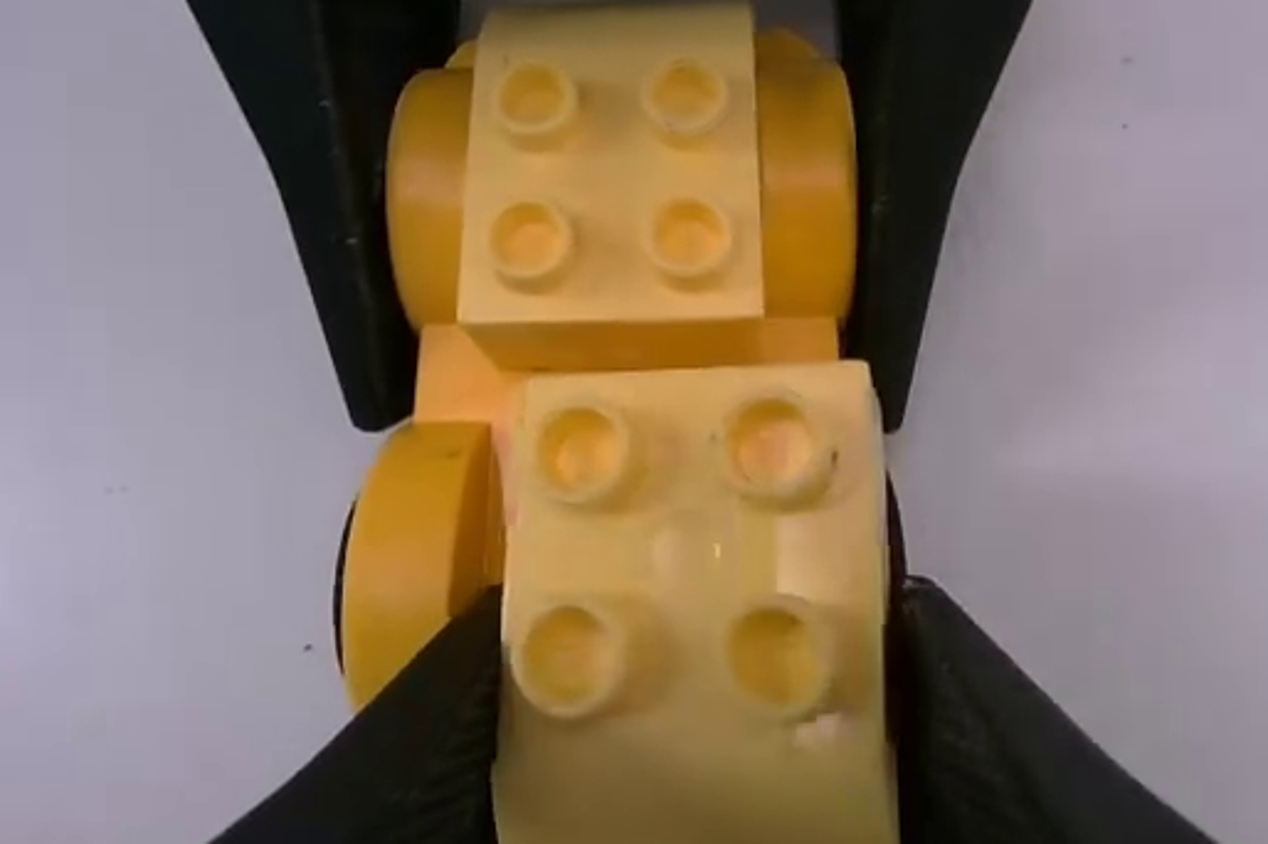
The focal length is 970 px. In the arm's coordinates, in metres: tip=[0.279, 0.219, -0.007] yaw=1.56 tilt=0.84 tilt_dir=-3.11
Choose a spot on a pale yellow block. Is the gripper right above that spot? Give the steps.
Pale yellow block: at (613, 243)
Spot straight below the gripper: (708, 634)
Offset right in the image ≈ -0.007 m
Offset up in the image ≈ 0.035 m
Image right, in the arm's axes = (cos(yaw), sin(yaw)) = (cos(1.56), sin(1.56)) = (0.011, 1.000)
Image up, in the arm's axes = (-sin(yaw), cos(yaw)) = (-1.000, 0.011)
Move = offset right × image right + offset up × image up = -0.007 × (0.011, 1.000) + 0.035 × (-1.000, 0.011) = (-0.035, -0.007) m
Goal = tip + move = (0.279, 0.219) + (-0.035, -0.007) = (0.244, 0.212) m
Length of the move = √((-0.035)² + (-0.007)²) = 0.036 m
Lined up (within 0.02 m)? 0.036 ≥ 0.02, so no
